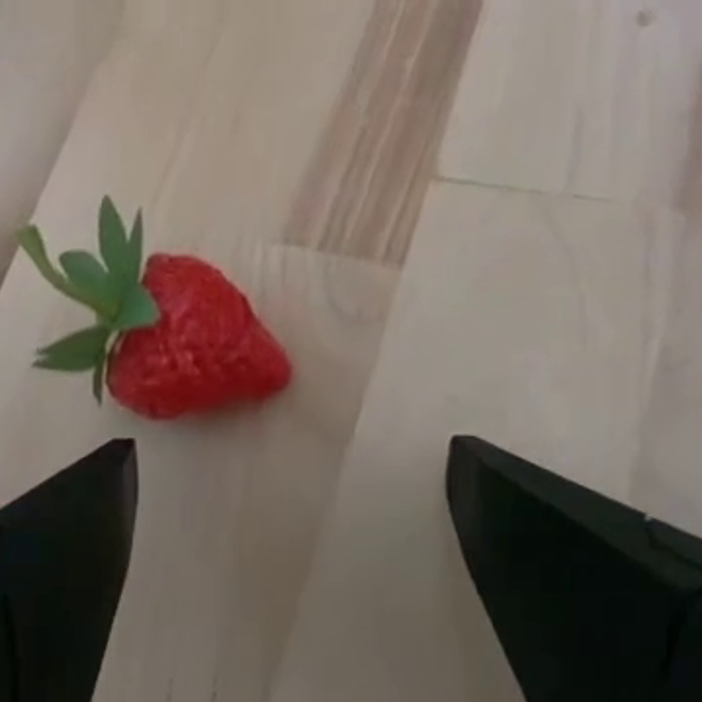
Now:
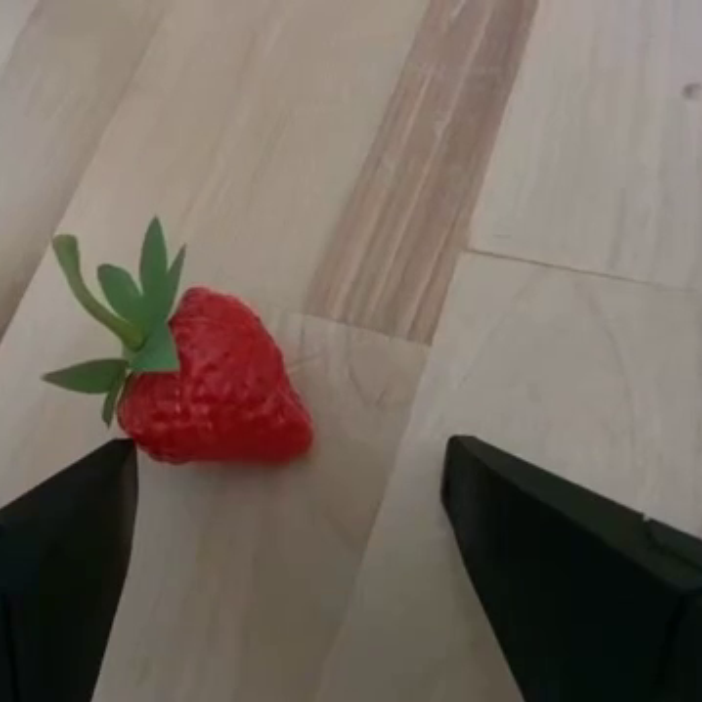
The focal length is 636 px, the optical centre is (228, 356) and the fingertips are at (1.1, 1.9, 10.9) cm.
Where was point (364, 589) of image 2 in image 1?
[342, 511]
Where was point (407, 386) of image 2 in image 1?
[382, 303]
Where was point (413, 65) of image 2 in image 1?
[384, 2]
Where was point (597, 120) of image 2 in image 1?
[557, 48]
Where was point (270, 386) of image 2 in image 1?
[244, 328]
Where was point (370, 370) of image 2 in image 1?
[347, 291]
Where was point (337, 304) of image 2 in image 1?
[316, 231]
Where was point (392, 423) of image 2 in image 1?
[368, 337]
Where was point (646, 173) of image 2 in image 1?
[601, 96]
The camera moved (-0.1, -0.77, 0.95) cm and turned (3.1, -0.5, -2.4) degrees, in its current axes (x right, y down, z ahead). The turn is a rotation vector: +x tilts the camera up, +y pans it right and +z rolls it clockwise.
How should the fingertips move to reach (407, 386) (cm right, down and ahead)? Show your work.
Match in image 1: (382, 303)
Lens distortion: small
Corrected for the turn = (382, 303) rotated by (-3.1, 0.5, 2.4) degrees = (389, 344)
Parallax in y = 344 - 386 = -42 px
Pixels from centre = 344 - 356 = -12 px
Depth = (focal length * move down - pixels from centre * move ahead) / parallax = (636 * (-0.77) - (-12) * 0.95) / (-42) = (-489.72 - (-11.4)) / (-42) = -478.32 / (-42) = 11.4 cm
Right of the camera = (x - centre x) * depth / focal length = (407 - 228) * 11.4 / 636 = 3.2 cm
Down from the camera = (y - centre y) * depth / focal length = (386 - 356) * 11.4 / 636 = 0.5 cm
From the fingertips = (right, down, depth) - fingertips = (3.2, 0.5, 11.4) - (1.1, 1.9, 10.9) = (2.1, -1.4, 0.5) cm
Between the fingers? maybe
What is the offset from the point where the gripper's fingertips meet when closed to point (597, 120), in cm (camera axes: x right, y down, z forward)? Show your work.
Match in image 1: (557, 48)
Lens distortion: small
Corrected for the turn = (557, 48) rotated by (-3.1, 0.5, 2.4) degrees = (568, 102)
Parallax in x = 568 - 597 = -29 px
Pixels from centre = 568 - 228 = 340 px
Depth = (focal length * move right - pixels from centre * move ahead) / parallax = (636 * (-0.1) - 340 * 0.95) / (-29) = (-63.6 - 323) / (-29) = -386.6 / (-29) = 13.3 cm
Right of the camera = (x - centre x) * depth / focal length = (597 - 228) * 13.3 / 636 = 7.7 cm
Down from the camera = (y - centre y) * depth / focal length = (120 - 356) * 13.3 / 636 = -4.9 cm
From the fingertips = (right, down, depth) - fingertips = (7.7, -4.9, 13.3) - (1.1, 1.9, 10.9) = (6.6, -6.8, 2.4) cm
Between the fingers? no
